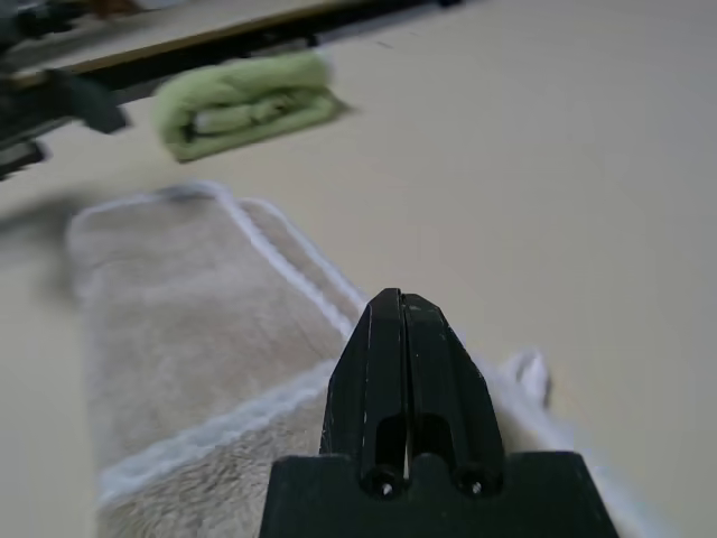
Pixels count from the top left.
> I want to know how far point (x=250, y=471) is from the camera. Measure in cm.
15.9
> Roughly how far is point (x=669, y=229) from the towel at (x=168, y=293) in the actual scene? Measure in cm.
28.7
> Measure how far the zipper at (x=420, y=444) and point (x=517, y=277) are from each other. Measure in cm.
not in the image
